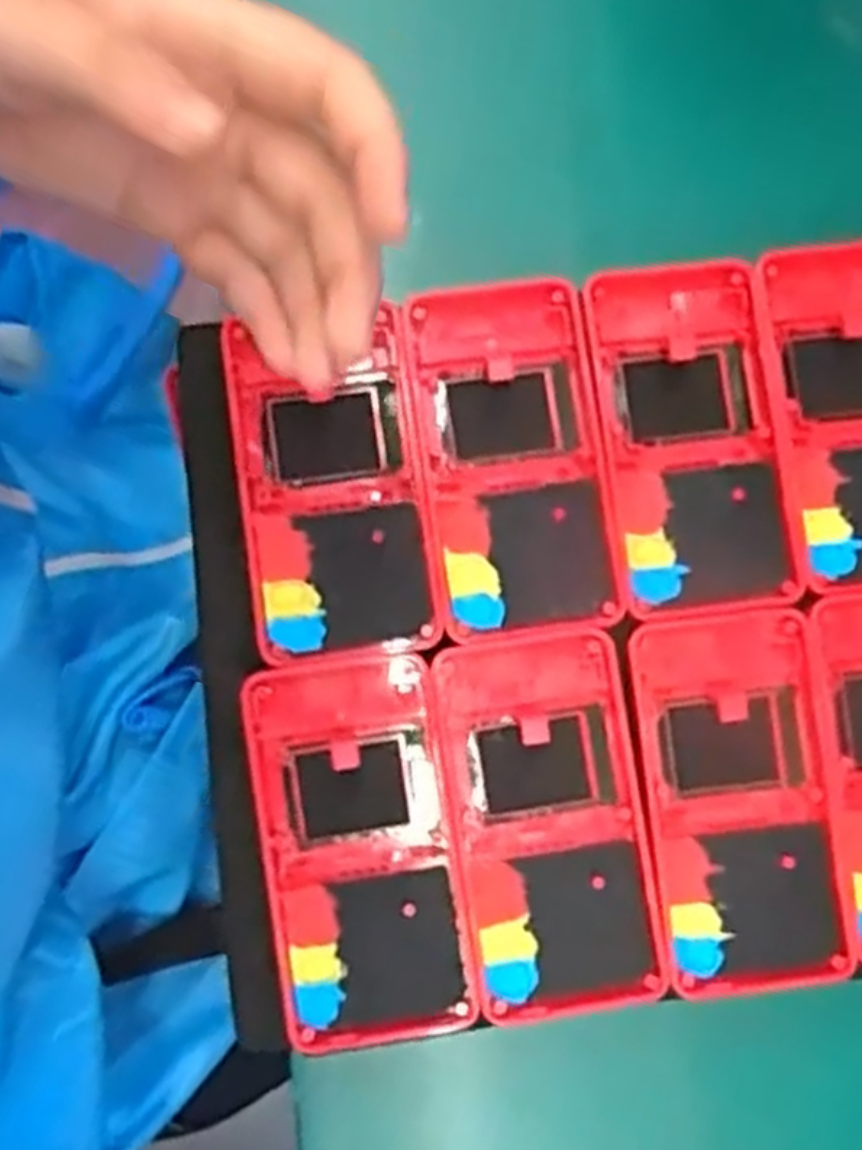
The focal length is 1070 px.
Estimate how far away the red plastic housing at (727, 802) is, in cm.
35.5
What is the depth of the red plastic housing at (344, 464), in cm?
36.3
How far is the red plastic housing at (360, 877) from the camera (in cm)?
34.4
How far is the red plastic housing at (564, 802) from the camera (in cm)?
34.7
